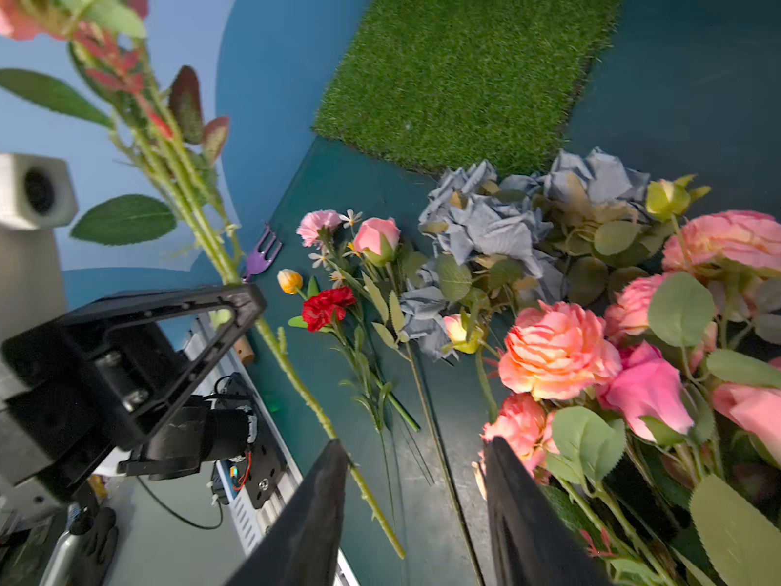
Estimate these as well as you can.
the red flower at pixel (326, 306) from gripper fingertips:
35.9 centimeters
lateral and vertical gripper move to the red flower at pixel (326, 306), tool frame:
left: 11.6 centimeters, down: 13.9 centimeters
